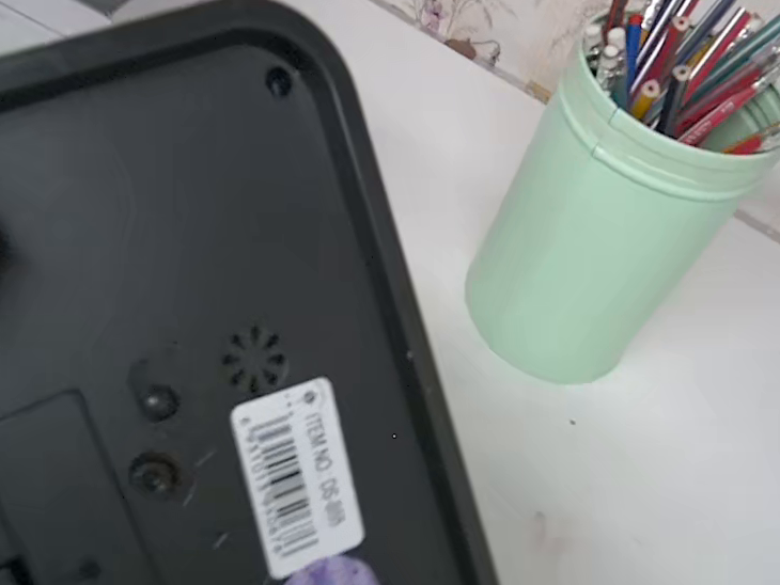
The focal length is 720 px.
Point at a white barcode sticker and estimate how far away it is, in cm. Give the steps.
Pixel: (284, 425)
Edge pixels: (277, 392), (320, 558)
Size in the image = √((320 - 277)² + (558 - 392)²) = 171 px
True size ≈ 3.0 cm
Distance = focal length · true size / size in the image = 720 · 3.0 / 171 = 12.6 cm
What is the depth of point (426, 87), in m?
0.55
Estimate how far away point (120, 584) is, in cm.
11.8
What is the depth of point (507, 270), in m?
0.39
